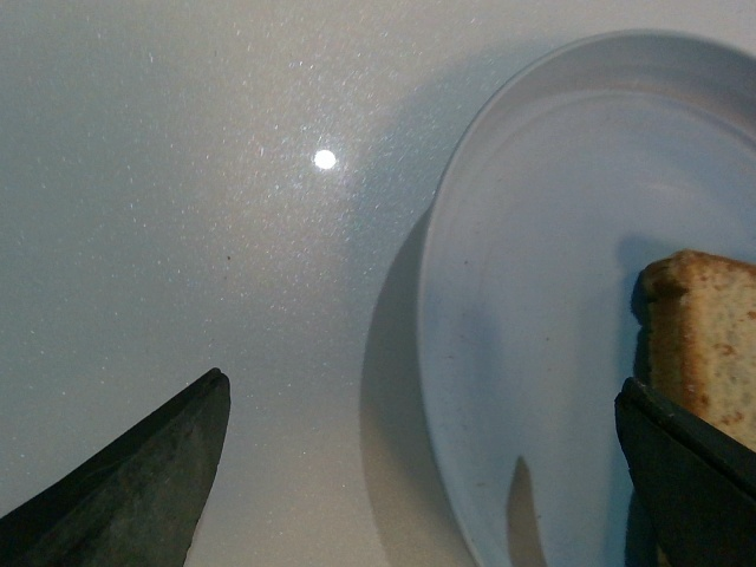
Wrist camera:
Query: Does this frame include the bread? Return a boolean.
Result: True
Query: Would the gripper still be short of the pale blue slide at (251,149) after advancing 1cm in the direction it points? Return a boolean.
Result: I can't tell, because I don't see any pale blue slide.
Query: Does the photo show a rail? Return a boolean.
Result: False
